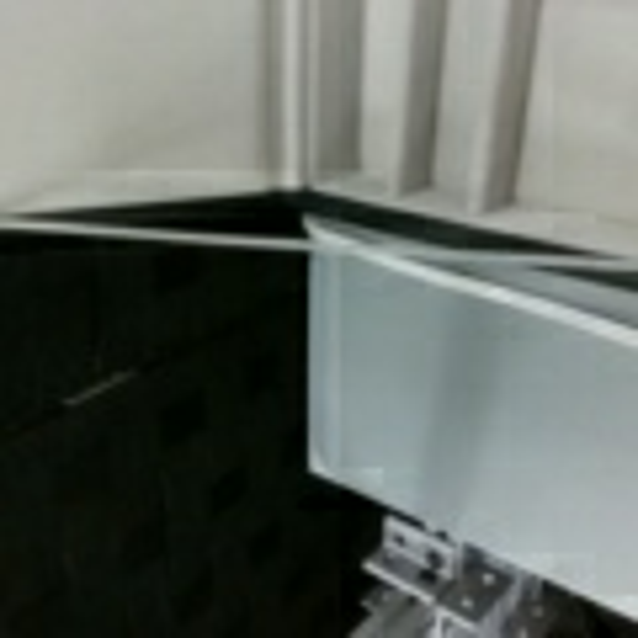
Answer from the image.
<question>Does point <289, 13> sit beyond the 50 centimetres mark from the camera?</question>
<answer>no</answer>
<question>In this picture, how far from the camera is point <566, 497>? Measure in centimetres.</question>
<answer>about 37.4 centimetres</answer>
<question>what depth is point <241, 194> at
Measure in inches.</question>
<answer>about 10.4 inches</answer>
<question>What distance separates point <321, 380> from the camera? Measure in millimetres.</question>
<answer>about 448 millimetres</answer>
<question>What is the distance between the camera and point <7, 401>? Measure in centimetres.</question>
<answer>about 41.6 centimetres</answer>
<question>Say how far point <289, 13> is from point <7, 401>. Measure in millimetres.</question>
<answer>about 263 millimetres</answer>
